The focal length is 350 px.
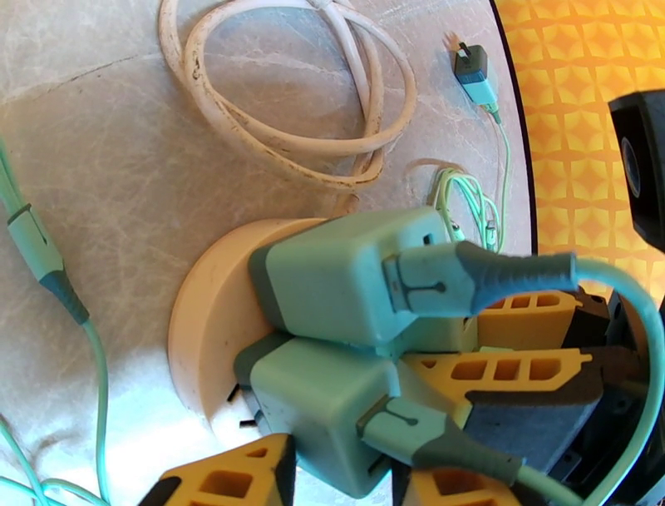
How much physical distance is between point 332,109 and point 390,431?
5.77 inches

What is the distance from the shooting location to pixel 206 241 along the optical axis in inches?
4.84

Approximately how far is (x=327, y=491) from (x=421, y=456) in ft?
0.492

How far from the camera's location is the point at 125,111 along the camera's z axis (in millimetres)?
94

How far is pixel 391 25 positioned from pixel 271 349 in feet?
0.712

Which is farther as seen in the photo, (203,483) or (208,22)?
(208,22)

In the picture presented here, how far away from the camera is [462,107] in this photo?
26.6 centimetres

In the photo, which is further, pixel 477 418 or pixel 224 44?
pixel 224 44

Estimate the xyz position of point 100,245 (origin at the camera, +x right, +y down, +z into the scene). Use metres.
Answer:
(-0.076, -0.007, 0.095)

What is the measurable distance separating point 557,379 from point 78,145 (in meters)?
0.158

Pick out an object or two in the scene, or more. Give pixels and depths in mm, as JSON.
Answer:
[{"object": "round cream socket", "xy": [208, 316], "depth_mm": 98}]

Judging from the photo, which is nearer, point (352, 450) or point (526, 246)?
point (352, 450)

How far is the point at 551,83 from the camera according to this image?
1.321 feet

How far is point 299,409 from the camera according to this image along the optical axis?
0.259ft

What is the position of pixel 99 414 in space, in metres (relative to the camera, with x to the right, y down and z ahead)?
(-0.079, 0.050, 0.088)

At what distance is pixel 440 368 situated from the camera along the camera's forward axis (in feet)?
0.324

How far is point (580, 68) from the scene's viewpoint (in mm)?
356

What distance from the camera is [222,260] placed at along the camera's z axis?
111 millimetres
